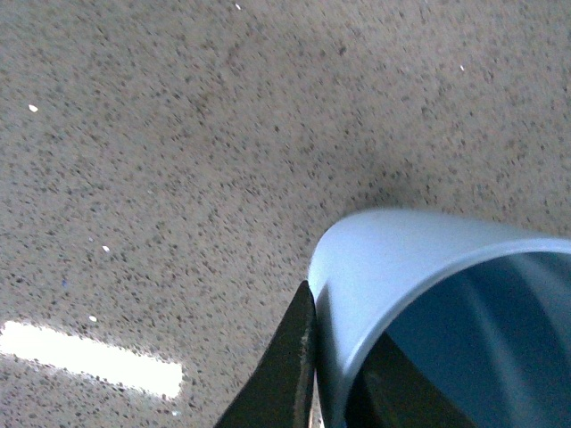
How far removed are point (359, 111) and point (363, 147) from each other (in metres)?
0.019

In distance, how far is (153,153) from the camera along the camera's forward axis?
7.29 inches

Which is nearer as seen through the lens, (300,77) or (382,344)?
(382,344)

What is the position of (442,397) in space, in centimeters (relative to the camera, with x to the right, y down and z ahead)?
(2.7, 3.1, 6.1)

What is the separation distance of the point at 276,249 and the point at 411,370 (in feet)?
0.399

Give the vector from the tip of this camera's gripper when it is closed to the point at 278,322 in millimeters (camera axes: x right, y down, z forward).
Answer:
(-12, 32, 84)

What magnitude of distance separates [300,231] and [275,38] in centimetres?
10.1

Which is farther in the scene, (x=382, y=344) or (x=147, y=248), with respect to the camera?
(x=147, y=248)

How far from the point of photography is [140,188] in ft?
0.609

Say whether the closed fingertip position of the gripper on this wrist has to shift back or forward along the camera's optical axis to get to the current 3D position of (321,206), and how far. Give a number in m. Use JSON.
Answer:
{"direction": "forward", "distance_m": 0.083}

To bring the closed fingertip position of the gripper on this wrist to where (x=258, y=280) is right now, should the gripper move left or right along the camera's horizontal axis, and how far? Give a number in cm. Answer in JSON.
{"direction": "left", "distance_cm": 2.3}

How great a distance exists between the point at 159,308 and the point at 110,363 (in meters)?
0.040

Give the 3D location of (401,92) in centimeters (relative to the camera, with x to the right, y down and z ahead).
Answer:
(6.0, -6.6, 18.3)

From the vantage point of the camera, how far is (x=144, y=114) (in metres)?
0.185

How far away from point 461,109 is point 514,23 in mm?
52

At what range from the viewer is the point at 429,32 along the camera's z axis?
183 millimetres

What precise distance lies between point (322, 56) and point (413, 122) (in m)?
0.058

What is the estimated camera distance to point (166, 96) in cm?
18.5

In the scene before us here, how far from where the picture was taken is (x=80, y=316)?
18.8 cm

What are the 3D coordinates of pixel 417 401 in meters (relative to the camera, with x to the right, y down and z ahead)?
(0.023, 0.031, 0.060)

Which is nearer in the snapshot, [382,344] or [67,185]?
[382,344]

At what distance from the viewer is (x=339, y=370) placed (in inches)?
2.69

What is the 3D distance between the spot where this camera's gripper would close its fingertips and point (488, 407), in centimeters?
7.1

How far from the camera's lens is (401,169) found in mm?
183

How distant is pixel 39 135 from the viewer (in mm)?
188
